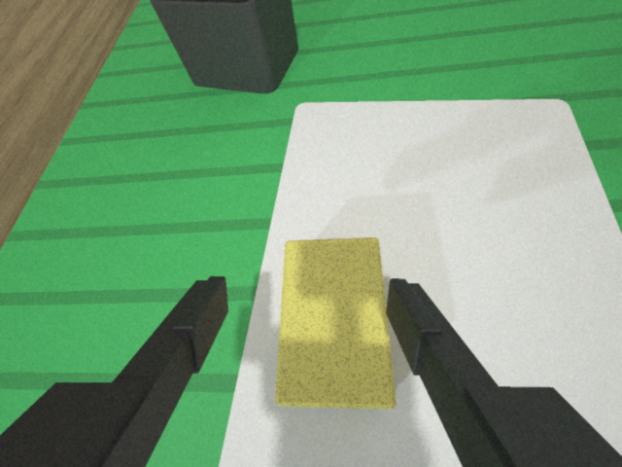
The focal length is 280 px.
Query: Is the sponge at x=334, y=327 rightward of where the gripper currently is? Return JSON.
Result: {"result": true}
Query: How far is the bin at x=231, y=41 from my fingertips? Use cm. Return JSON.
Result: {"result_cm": 25}
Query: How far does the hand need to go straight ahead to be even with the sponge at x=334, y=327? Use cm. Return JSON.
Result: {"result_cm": 2}
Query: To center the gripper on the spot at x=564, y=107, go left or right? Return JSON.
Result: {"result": "right"}
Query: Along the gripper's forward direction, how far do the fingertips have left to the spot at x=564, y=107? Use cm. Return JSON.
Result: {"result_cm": 16}
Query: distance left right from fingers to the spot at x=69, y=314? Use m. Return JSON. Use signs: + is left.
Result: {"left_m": 0.18}
